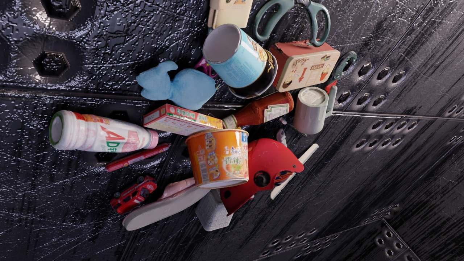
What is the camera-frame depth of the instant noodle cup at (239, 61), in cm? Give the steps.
Edges: (207, 35), (270, 86)
Actual span across the view ≈ 14.8 cm
Span in the image = √((270 − 207)² + (86 − 35)²) = 81 px
Focal length ≈ 330 px
Depth = focal length × actual span ÷ span in the image = 330 × 14.8 ÷ 81 = 60.3 cm
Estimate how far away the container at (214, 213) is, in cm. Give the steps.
Edges: (207, 193), (226, 226)
Actual span across the view ≈ 11.6 cm
Span in the image = √((226 − 207)² + (226 − 193)²) = 38 px
Depth = focal length × actual span ÷ span in the image = 330 × 11.6 ÷ 38 = 100.7 cm
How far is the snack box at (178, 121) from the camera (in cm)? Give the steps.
Edges: (148, 113), (222, 128)
Actual span across the view ≈ 16.0 cm
Span in the image = √((222 − 148)² + (128 − 113)²) = 76 px
Depth = focal length × actual span ÷ span in the image = 330 × 16.0 ÷ 76 = 69.5 cm
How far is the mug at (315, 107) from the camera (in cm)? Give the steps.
Edges: (314, 86), (314, 134)
Actual span across the view ≈ 12.8 cm
Span in the image = 134 − 86 = 48 px
Depth = focal length × actual span ÷ span in the image = 330 × 12.8 ÷ 48 = 88.0 cm
